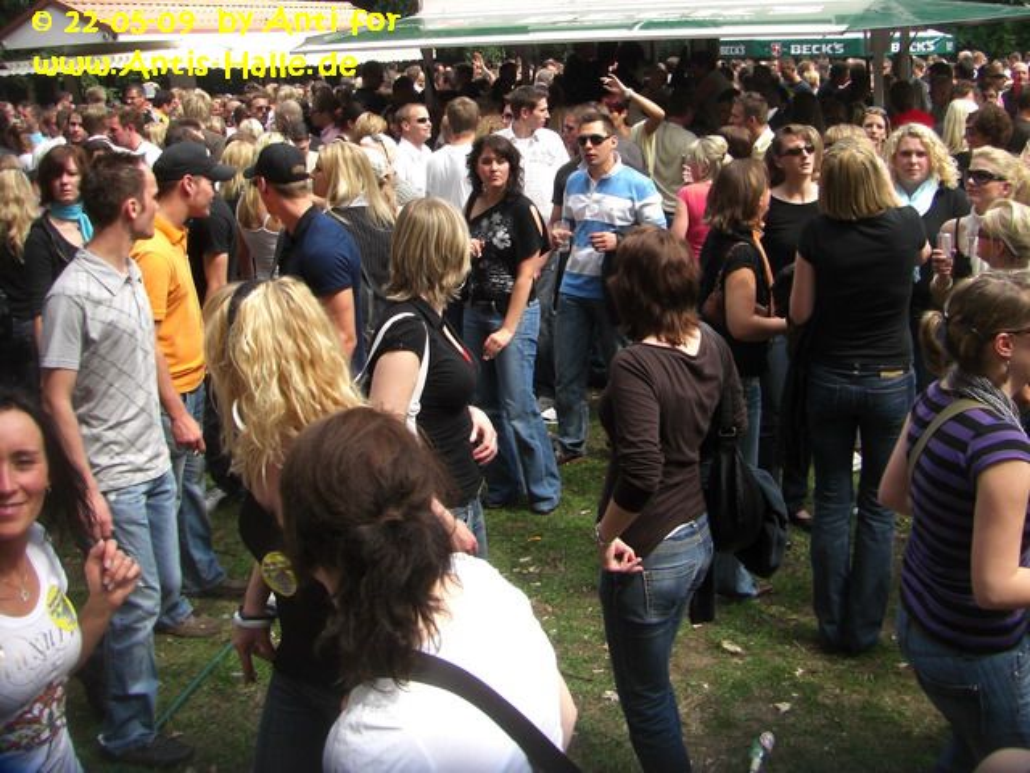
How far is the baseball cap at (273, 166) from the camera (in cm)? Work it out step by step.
Opposite edges: (244, 173), (309, 173)
Actual size ≈ 24.0 cm
Size in the image = 309 - 244 = 65 px
Focal length ≈ 1130 px
Depth = focal length × actual size / size in the image = 1130 × 24.0 / 65 = 417.2 cm
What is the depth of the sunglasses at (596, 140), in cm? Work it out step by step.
Opposite edges: (578, 139), (610, 137)
Actual size ≈ 15.6 cm
Size in the image = √((610 - 578)² + (139 - 137)²) = 32 px
Depth = focal length × actual size / size in the image = 1130 × 15.6 / 32 = 550.9 cm
